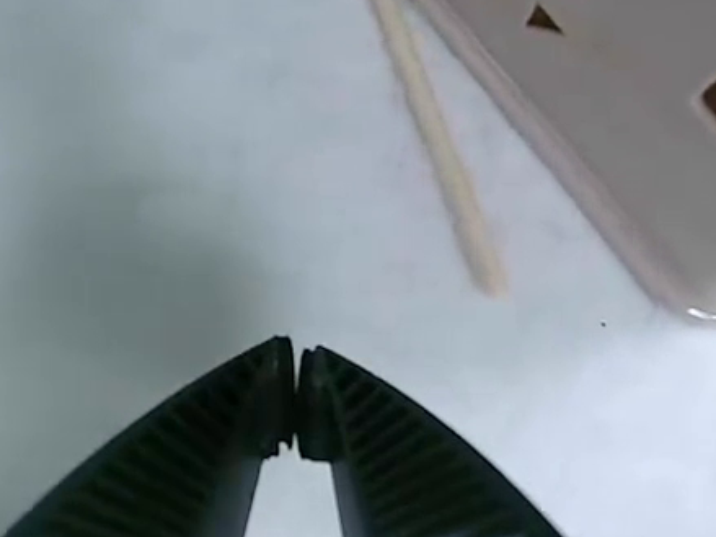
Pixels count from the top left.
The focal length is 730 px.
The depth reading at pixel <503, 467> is 180 millimetres.
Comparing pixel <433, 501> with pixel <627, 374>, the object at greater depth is pixel <627, 374>.
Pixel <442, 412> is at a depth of 181 millimetres.
